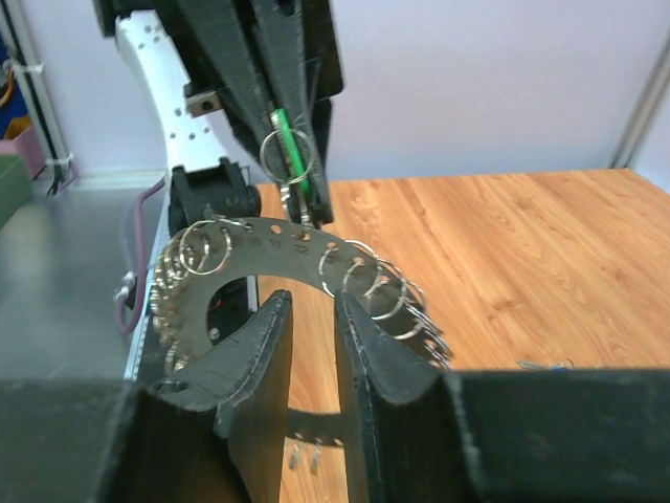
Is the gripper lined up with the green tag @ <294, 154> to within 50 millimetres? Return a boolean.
True
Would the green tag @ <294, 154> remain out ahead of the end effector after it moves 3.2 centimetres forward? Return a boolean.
True
